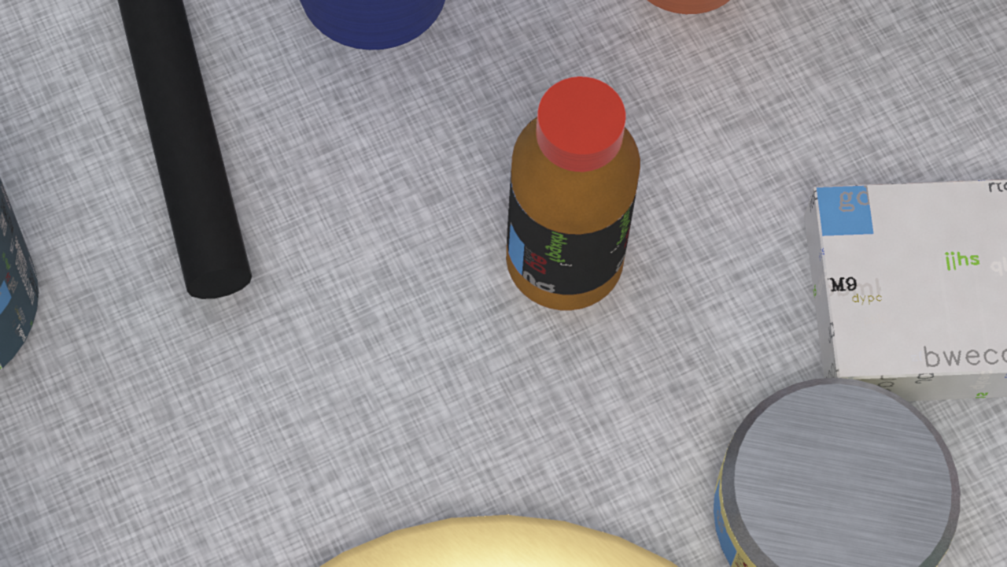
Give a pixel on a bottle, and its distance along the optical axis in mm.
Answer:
[572,196], 792 mm

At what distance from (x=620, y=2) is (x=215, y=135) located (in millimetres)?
175

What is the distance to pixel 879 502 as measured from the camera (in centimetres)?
80.6

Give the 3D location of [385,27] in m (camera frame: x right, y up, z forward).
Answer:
(-0.046, 0.100, 0.893)

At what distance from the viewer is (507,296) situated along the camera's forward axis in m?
0.87

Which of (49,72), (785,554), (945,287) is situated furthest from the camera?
(49,72)

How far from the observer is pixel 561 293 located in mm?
857

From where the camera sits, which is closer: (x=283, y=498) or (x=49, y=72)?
(x=283, y=498)

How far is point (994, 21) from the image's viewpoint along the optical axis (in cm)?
92.9

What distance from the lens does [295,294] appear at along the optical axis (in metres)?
0.87

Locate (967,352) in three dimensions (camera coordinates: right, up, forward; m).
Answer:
(0.170, -0.025, 0.840)

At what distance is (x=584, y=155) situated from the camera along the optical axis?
771mm

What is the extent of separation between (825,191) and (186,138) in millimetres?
243

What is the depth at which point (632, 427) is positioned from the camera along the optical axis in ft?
2.80

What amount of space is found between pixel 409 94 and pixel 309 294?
0.10 meters

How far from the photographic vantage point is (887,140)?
0.91 metres

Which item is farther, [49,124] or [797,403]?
[49,124]

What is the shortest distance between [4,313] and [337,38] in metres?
0.18
